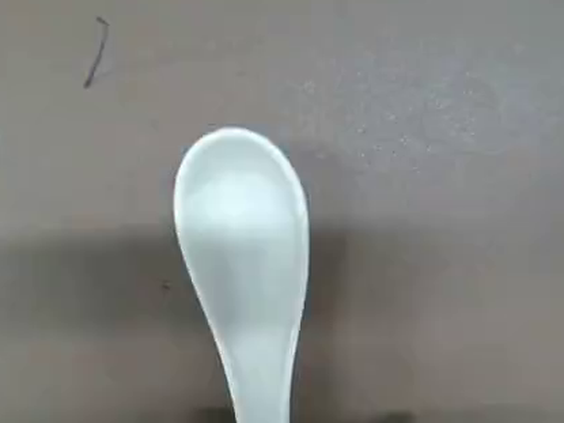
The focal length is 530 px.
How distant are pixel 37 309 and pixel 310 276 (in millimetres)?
84

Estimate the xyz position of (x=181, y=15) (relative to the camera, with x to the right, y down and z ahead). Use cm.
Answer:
(-2.8, -5.5, 15.6)

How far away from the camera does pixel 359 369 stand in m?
0.154

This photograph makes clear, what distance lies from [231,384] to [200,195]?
2.14 inches

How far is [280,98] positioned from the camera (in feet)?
0.507

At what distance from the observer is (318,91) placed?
0.153 metres

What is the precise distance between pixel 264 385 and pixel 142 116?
0.280 ft

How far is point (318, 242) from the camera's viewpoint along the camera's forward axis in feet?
0.506

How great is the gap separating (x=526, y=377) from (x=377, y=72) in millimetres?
100

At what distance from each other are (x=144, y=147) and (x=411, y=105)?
7.8 cm

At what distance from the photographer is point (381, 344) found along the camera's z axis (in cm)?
15.3

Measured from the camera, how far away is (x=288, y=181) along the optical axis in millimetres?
145

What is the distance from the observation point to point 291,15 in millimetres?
154

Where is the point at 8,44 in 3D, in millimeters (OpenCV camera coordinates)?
(-79, -48, 161)

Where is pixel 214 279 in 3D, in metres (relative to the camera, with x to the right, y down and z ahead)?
(-0.019, 0.019, 0.147)

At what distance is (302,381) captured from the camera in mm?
156

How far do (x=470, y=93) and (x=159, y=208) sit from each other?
96 mm

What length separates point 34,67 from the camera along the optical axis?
16.0 centimetres
